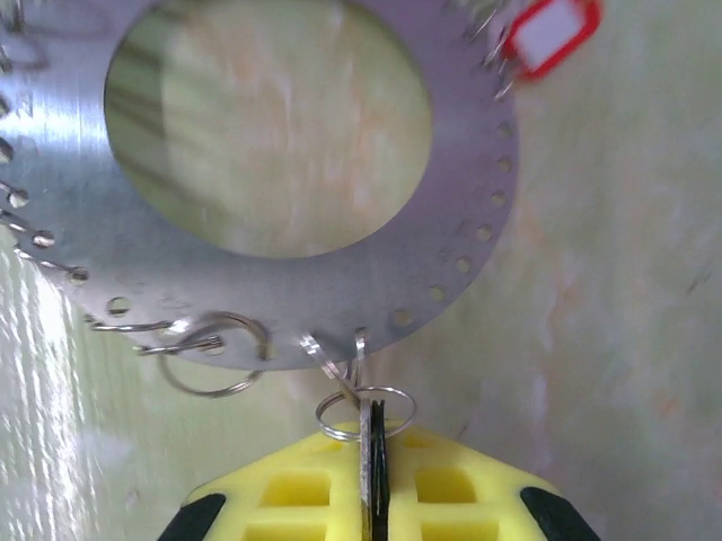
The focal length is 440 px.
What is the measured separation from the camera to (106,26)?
123mm

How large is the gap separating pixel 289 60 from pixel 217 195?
0.160ft

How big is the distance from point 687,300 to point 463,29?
138mm

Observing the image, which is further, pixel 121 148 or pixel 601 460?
pixel 601 460

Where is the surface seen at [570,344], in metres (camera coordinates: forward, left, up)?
(0.163, -0.077, -0.027)

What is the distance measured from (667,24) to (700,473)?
0.181 metres

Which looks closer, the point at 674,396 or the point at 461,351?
the point at 461,351

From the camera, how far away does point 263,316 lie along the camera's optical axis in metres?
0.130

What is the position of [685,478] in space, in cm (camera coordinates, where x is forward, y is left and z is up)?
(17.6, -13.0, -8.4)

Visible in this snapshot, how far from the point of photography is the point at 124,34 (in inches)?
4.92

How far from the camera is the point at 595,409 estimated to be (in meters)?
0.166

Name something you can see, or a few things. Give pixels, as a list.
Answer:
- flat grey perforated metal keyring (283, 310)
- thin dark key (377, 407)

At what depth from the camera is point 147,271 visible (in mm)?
122

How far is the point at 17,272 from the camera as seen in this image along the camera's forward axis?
4.78 inches

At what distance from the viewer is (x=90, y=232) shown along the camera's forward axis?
11.9 cm

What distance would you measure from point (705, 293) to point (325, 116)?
0.167 m

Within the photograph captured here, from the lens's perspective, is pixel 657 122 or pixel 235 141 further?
pixel 657 122

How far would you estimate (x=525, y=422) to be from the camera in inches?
6.26
